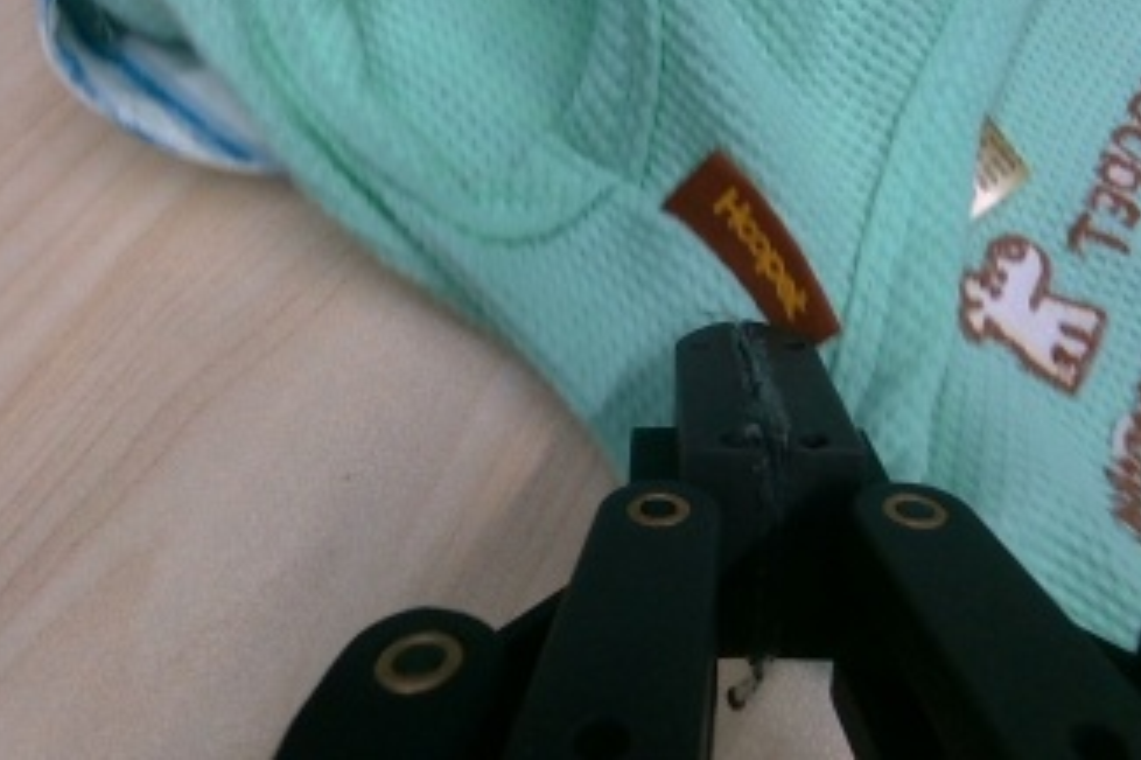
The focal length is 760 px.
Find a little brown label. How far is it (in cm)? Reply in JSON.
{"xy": [761, 253], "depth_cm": 9.7}
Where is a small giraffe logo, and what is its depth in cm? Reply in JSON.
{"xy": [1030, 309], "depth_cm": 10.2}
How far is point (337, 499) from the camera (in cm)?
11.0
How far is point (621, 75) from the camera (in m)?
0.10
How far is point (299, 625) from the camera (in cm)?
10.5
